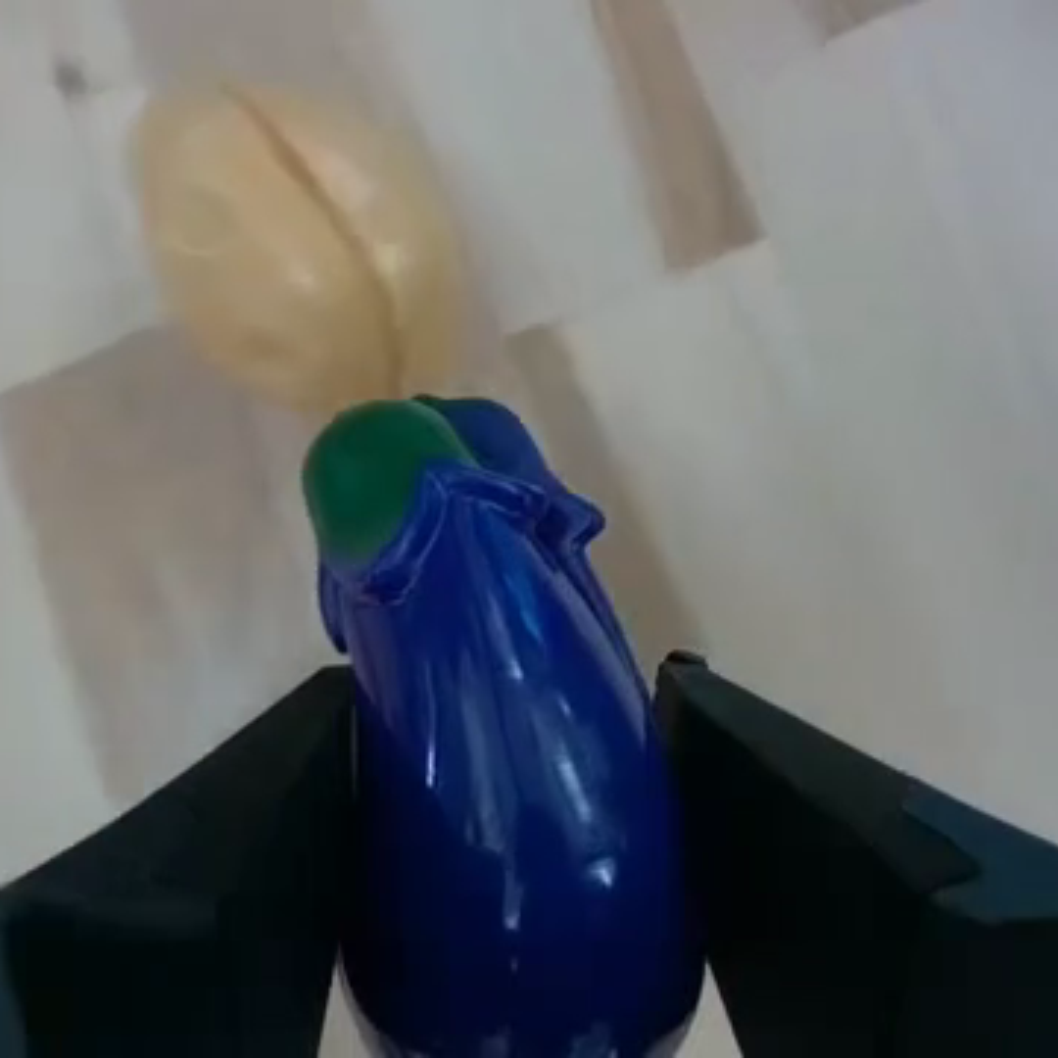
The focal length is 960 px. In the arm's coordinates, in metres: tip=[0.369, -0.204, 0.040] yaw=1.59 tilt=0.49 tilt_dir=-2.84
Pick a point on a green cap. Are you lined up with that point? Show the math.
Green cap: pixel (386, 439)
Going straight down, the gripper lands at: (500, 704)
Gap right in the picture ~ -0.010 m
Gap up in the picture ~ 0.027 m
Picture right, in the arm's axes = (cos(yaw), sin(yaw)) = (cos(1.59), sin(1.59)) = (-0.019, 1.000)
Picture up, in the arm's axes = (-sin(yaw), cos(yaw)) = (-1.000, -0.019)
Move = gap right * picture right + gap up * picture up = -0.010 * (-0.019, 1.000) + 0.027 * (-1.000, -0.019) = (-0.027, -0.011) m
Target = tip + move = (0.369, -0.204) + (-0.027, -0.011) = (0.342, -0.215) m
Distance to move = sqrt((-0.027)**2 + (-0.011)**2) = 0.029 m
Lined up (within 0.02 m)? 0.029 >= 0.02, so no
